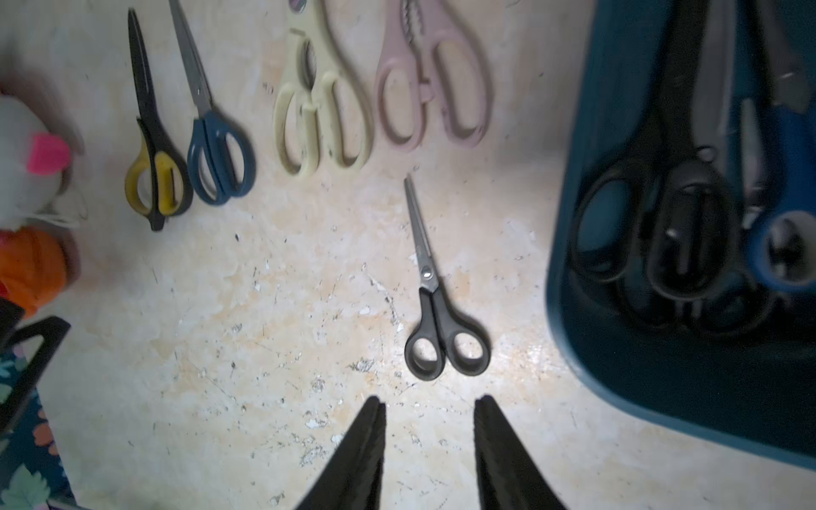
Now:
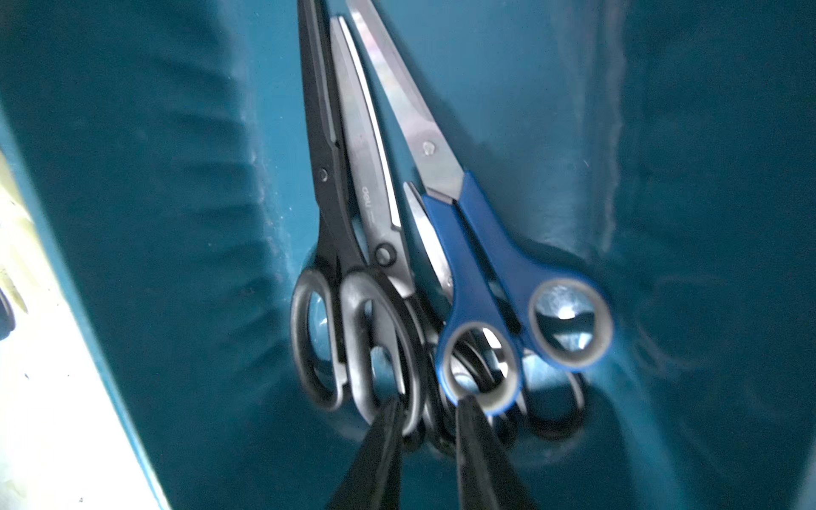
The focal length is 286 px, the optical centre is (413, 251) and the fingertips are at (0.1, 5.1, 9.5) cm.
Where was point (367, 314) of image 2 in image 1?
[680, 198]
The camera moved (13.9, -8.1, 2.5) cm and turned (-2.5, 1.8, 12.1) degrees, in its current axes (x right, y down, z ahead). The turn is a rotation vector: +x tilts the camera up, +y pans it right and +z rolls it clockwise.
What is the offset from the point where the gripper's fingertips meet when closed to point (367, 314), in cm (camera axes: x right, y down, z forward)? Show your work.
Same point in image 1: (680, 198)
Lens distortion: small
Without the rotation = (680, 198) rotated by (2.5, -1.8, -12.1) degrees = (649, 133)
Parallax in x = 649 - 367 = 282 px
Pixels from centre = 649 - 413 = 236 px
Depth = (focal length * move right - pixels from centre * move ahead) / parallax = (286 * 13.9 - 236 * 2.5) / 282 = (3975.4 - 590) / 282 = 3385.4 / 282 = 12.0 cm
Right of the camera = (x - centre x) * depth / focal length = (367 - 413) * 12.0 / 286 = -1.9 cm
Down from the camera = (y - centre y) * depth / focal length = (314 - 251) * 12.0 / 286 = 2.6 cm
Offset = (right, down, depth) - fingertips = (-1.9, 2.6, 12.0) - (0.1, 5.1, 9.5) = (-2.0, -2.5, 2.5) cm
If I closed now, would that point be between the fingertips? no
